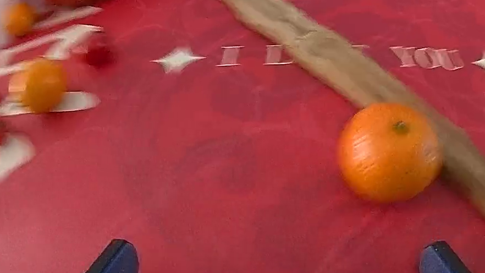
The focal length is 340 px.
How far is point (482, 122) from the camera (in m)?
0.15
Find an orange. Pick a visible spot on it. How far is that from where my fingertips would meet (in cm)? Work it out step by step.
Where the fingertips would meet: at (280, 238), depth ≈ 12.9 cm
Orange: at (388, 147), depth ≈ 10.9 cm
Ahead = object depth - fingertip depth = 10.9 - 12.9 = -2.0 cm
Right of the fingertips ≈ 3.6 cm
Down from the fingertips ≈ -3.6 cm
Straight-line distance = √(ahead² + right² + down²) = √((-2.0)² + 3.6² + (-3.6)²) = 5.5 cm
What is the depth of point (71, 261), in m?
0.12
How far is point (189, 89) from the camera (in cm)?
17.3
